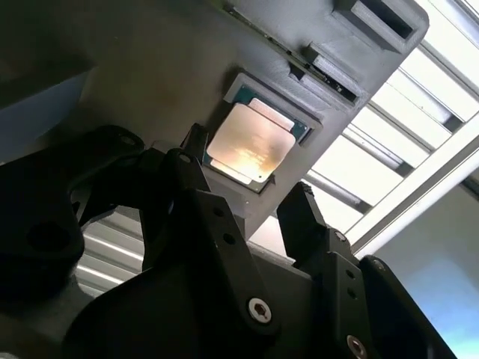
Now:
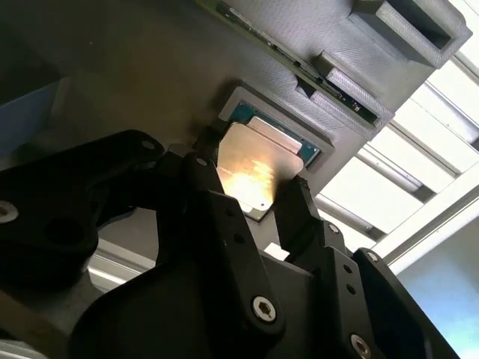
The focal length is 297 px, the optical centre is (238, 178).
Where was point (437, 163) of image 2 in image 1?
[413, 141]
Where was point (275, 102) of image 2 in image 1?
[271, 86]
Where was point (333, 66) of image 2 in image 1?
[318, 54]
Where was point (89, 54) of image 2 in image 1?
[115, 46]
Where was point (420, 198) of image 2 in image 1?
[401, 173]
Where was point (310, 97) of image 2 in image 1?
[300, 81]
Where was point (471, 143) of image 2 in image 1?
[443, 124]
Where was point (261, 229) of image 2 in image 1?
[261, 201]
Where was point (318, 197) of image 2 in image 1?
[310, 172]
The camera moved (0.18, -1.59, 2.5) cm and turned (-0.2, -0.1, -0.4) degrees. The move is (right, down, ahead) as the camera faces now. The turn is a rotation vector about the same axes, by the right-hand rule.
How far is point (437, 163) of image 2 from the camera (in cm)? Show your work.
Same point in image 1: (413, 141)
Lens distortion: small
Corrected for the turn = (413, 141) rotated by (0.2, 0.1, 0.4) degrees = (414, 141)
Shift in x = 414 - 437 = -23 px
Pixels from centre = 414 - 238 = 176 px
Depth = (focal length × move right - pixels from centre × move ahead) / shift = (297 × 0.18 - 176 × 2.5) / (-23) = (53.46 - 440) / (-23) = -386.54 / (-23) = 16.8 cm
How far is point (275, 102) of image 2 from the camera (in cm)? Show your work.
Same point in image 1: (271, 86)
Lens distortion: small
Corrected for the turn = (271, 86) rotated by (0.2, 0.1, 0.4) degrees = (272, 85)
Shift in y = 85 - 102 = -17 px
Pixels from centre = 85 - 178 = -93 px
Depth = (focal length × move down - pixels from centre × move ahead) / shift = (297 × (-1.59) - (-93) × 2.5) / (-17) = (-472.23 - (-232.5)) / (-17) = -239.73 / (-17) = 14.1 cm
